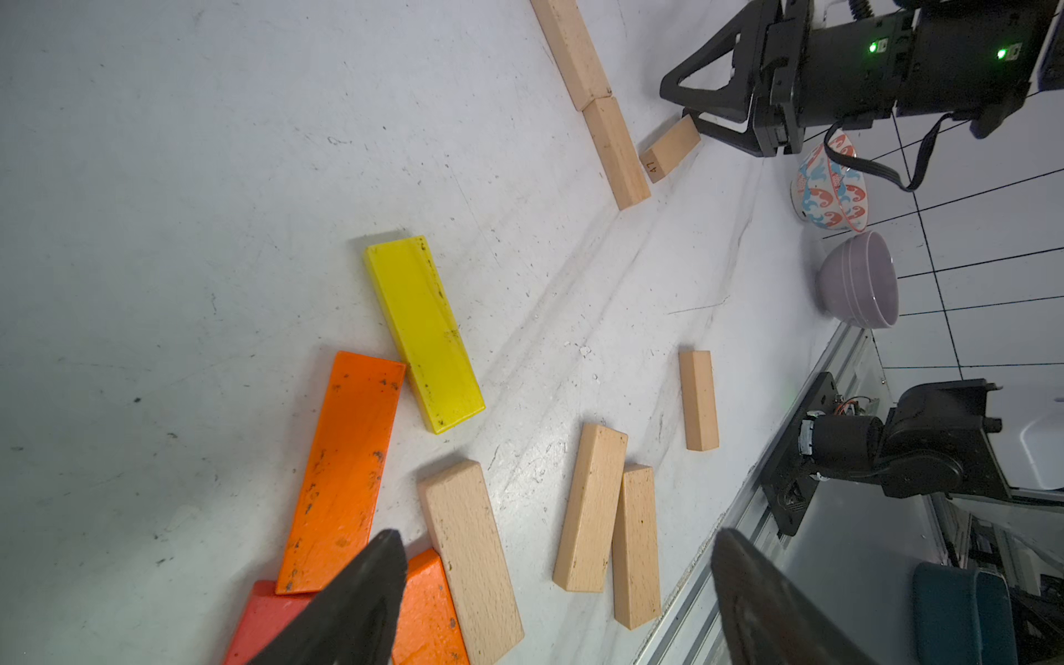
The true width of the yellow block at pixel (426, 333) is 1.2 inches.
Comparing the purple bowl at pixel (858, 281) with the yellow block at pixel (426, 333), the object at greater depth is the purple bowl.
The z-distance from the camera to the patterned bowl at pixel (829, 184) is 16.8 inches.
